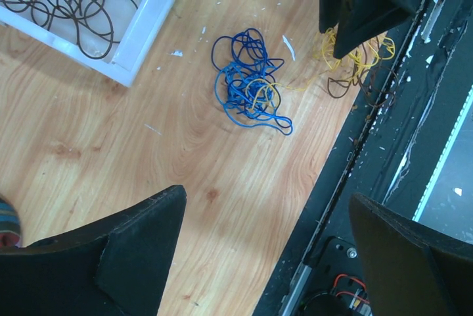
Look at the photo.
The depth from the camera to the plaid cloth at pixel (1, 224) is 29 cm.
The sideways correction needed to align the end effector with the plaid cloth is 27 cm left.
